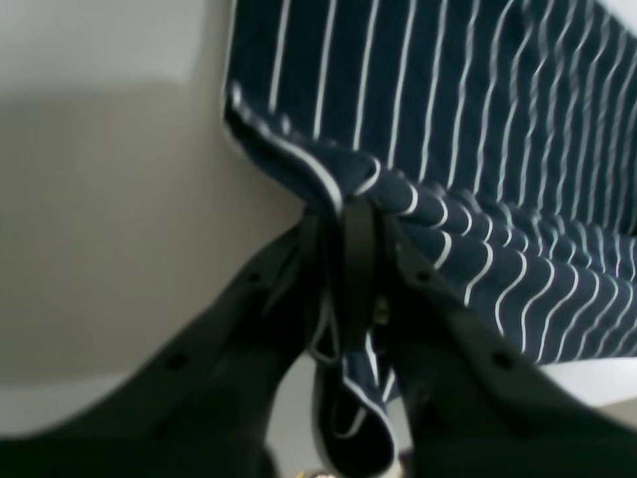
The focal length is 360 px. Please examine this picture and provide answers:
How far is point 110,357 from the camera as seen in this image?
0.159m

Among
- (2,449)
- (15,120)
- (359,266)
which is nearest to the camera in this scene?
(2,449)

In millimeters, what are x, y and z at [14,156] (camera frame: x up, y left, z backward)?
(32, 116, -145)

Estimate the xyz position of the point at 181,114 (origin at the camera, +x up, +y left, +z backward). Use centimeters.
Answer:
(5.6, 6.2, -16.9)

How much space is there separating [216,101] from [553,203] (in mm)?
234

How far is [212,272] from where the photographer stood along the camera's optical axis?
0.576ft

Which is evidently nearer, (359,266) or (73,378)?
(359,266)

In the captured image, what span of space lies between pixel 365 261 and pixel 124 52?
0.142 m

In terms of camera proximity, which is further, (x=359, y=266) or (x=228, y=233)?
(x=228, y=233)

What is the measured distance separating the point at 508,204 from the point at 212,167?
0.597 ft

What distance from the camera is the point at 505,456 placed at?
4.0cm

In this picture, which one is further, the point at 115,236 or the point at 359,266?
the point at 115,236

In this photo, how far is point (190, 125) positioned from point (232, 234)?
0.175 feet

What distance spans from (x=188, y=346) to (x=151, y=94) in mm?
136

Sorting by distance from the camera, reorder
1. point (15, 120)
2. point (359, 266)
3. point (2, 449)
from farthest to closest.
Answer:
1. point (15, 120)
2. point (359, 266)
3. point (2, 449)

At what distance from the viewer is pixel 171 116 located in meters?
0.167

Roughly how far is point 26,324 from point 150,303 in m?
0.044

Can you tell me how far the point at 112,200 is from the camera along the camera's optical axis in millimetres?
159

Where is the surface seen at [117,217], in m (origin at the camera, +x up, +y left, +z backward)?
(0.009, 0.085, -0.160)

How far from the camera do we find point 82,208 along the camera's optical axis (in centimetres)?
15.4

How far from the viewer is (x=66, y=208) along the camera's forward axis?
0.152 metres

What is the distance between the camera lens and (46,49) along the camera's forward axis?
0.486 feet

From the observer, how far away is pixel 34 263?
0.486 feet
